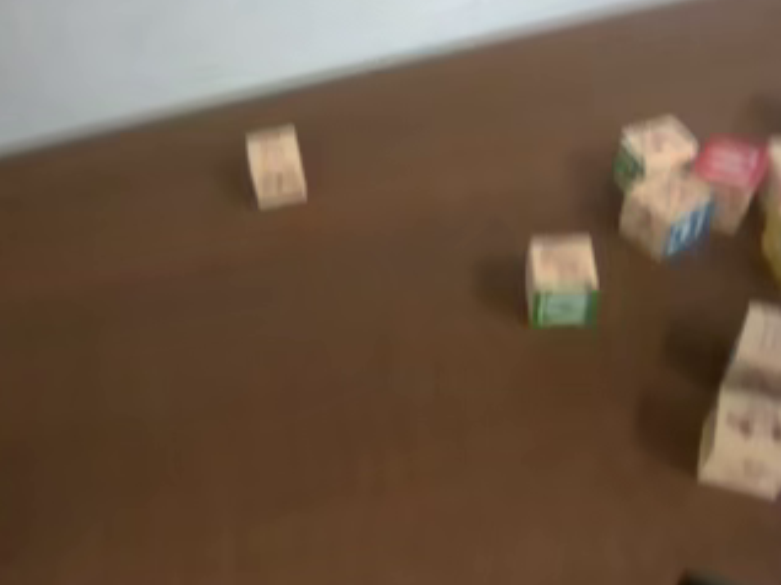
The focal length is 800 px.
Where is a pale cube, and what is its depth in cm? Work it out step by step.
Location: (268, 143)
Edge pixels: (268, 128), (284, 205)
Apparent span = sqrt((284 - 268)^2 + (205 - 128)^2) = 79 px
Actual span: about 4.9 cm
Distance = focal length * actual span / apparent span = 800 * 4.9 / 79 = 49.6 cm
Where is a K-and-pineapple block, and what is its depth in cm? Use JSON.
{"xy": [656, 151], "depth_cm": 42.5}
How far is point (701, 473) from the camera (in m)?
0.342
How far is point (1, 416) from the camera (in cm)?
43.9
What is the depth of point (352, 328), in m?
0.430
